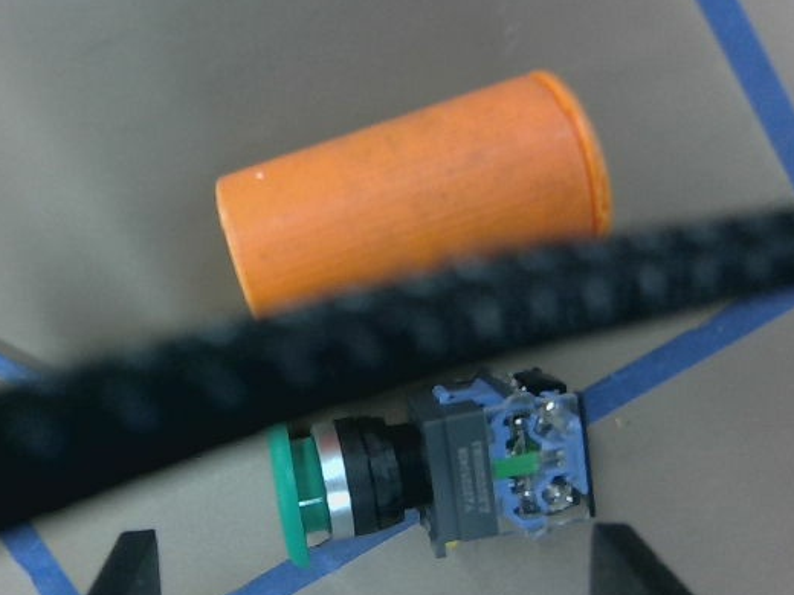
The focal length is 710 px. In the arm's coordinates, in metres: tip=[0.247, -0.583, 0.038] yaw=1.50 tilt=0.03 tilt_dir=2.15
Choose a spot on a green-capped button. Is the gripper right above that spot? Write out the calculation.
Green-capped button: at (432, 478)
Spot straight below the gripper: (365, 524)
Offset right in the image ≈ 0.016 m
Offset up in the image ≈ 0.010 m
Image right, in the arm's axes = (cos(yaw), sin(yaw)) = (cos(1.50), sin(1.50)) = (0.071, 0.997)
Image up, in the arm's axes = (-sin(yaw), cos(yaw)) = (-0.997, 0.071)
Move = offset right * image right + offset up * image up = 0.016 * (0.071, 0.997) + 0.010 * (-0.997, 0.071) = (-0.009, 0.017) m
Target = tip + move = (0.247, -0.583) + (-0.009, 0.017) = (0.238, -0.566) m
Distance to move = sqrt((-0.009)^2 + 0.017^2) = 0.019 m
Lined up (within 0.02 m)? 0.019 < 0.02, so yes
